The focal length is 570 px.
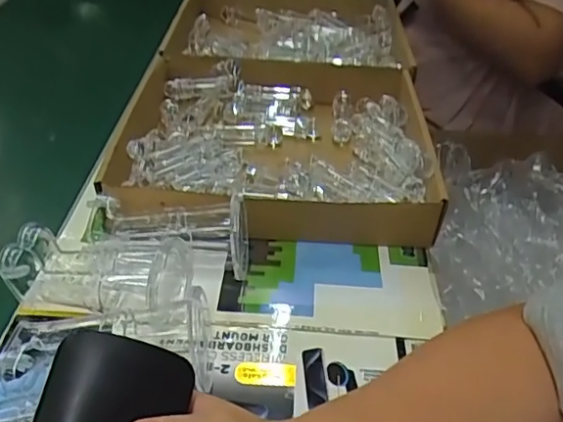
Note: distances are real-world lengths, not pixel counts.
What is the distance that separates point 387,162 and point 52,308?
33.9cm

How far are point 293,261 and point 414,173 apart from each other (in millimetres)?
142

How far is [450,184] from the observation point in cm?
83.9

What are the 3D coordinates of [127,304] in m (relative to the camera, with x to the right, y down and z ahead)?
(-0.119, 0.072, 0.440)

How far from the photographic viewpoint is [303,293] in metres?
0.47

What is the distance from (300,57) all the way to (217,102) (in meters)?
0.15

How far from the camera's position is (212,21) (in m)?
0.95

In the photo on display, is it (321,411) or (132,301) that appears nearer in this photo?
(321,411)

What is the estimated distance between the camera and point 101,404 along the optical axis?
0.672ft

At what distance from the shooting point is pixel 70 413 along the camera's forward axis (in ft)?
0.66

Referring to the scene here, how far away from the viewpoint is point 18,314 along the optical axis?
44.7 centimetres

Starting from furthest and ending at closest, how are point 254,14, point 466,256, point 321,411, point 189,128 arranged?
point 254,14, point 466,256, point 189,128, point 321,411

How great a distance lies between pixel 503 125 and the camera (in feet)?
2.89

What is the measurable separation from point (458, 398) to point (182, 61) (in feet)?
1.74

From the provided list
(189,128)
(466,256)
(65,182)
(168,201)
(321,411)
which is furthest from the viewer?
(65,182)

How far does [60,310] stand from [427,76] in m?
0.71

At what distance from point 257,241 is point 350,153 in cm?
18.0

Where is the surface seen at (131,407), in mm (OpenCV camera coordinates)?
(-55, 73, 210)

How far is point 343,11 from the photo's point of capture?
88.5 centimetres

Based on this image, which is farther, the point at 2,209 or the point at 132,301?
the point at 2,209

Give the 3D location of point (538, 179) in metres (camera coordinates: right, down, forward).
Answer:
(0.340, -0.042, 0.752)

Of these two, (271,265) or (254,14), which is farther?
(254,14)

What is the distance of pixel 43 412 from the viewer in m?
0.20
